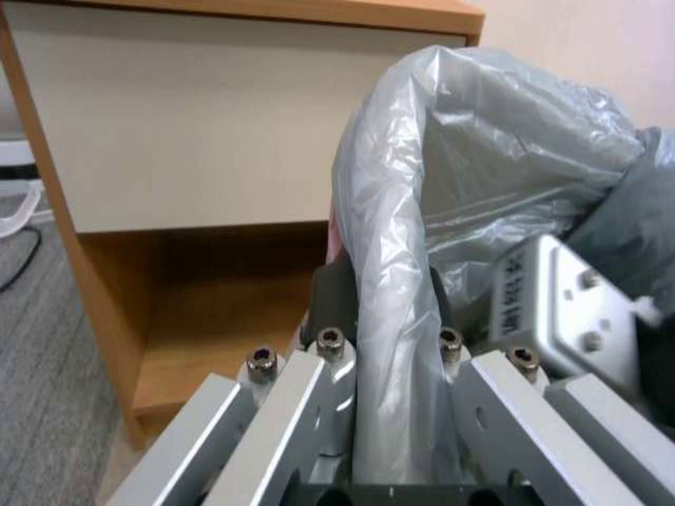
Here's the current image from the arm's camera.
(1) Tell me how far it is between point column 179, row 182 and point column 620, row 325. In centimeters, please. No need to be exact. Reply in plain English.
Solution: The distance separating point column 179, row 182 and point column 620, row 325 is roughly 32 centimetres.
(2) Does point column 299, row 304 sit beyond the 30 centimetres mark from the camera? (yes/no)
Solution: yes
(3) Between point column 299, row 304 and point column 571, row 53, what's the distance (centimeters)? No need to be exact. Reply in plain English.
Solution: The direct distance between point column 299, row 304 and point column 571, row 53 works out to 69 centimetres.
